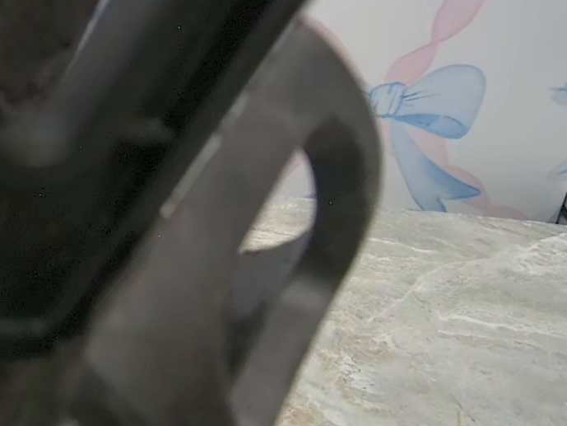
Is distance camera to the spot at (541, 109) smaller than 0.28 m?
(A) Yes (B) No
B
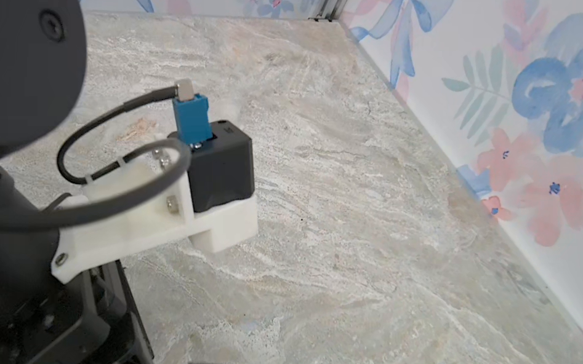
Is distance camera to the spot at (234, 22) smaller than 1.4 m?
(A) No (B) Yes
B
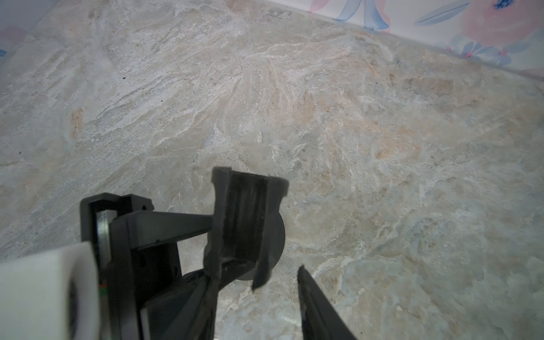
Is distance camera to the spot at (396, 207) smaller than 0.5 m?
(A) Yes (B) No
A
